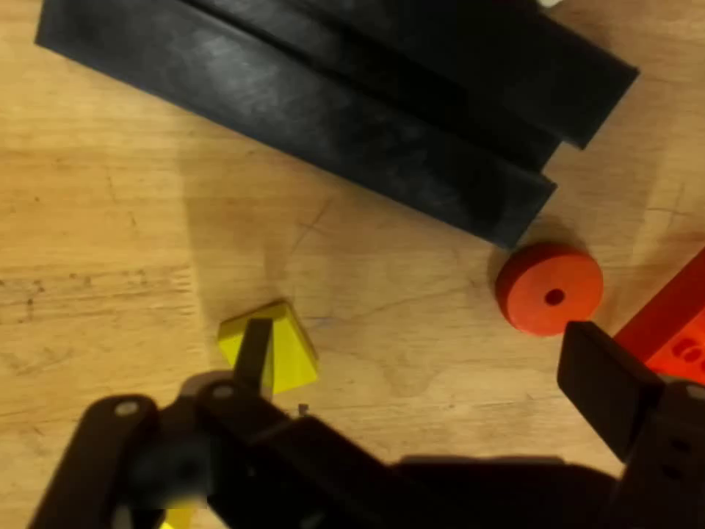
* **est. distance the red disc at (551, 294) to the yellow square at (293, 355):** 9.8 centimeters
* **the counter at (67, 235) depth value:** 17.3 centimeters
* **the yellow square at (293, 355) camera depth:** 19.8 centimeters
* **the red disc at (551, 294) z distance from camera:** 20.5 centimeters
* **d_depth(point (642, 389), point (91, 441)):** 3.4 centimeters
